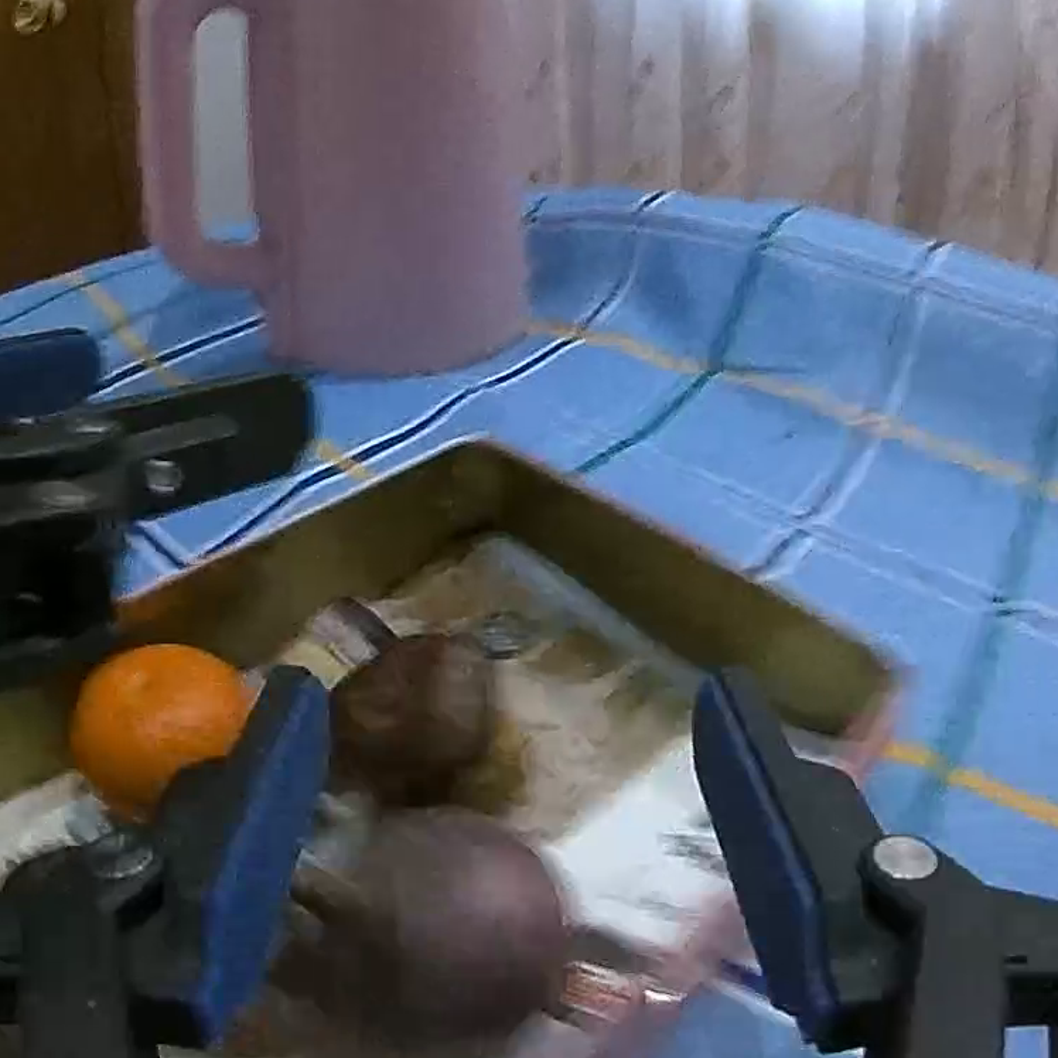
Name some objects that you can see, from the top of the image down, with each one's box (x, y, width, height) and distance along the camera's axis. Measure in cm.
orange fruit: [69, 644, 181, 174], 17.9 cm
purple onion: [277, 809, 293, 241], 12.9 cm

